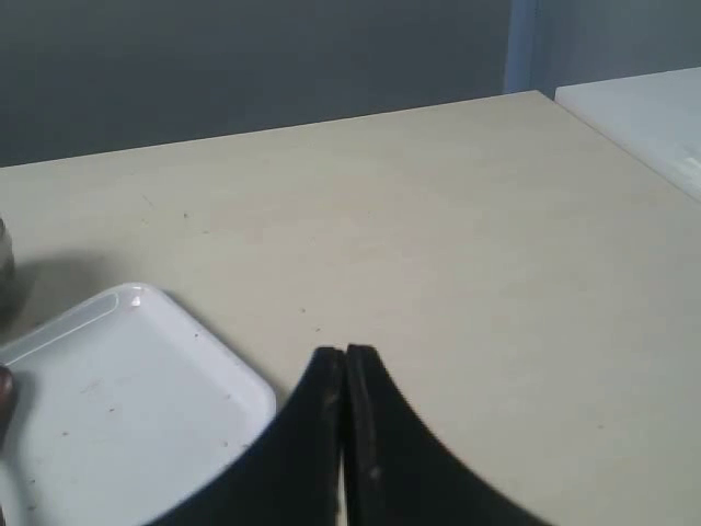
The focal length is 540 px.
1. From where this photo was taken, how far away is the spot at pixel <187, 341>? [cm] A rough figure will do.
37
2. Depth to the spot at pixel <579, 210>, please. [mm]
470
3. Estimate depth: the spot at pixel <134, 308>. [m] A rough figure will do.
0.41
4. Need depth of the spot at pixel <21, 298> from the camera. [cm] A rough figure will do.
44
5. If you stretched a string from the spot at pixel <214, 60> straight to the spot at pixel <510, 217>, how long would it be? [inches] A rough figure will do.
19
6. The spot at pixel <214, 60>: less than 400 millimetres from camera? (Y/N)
N
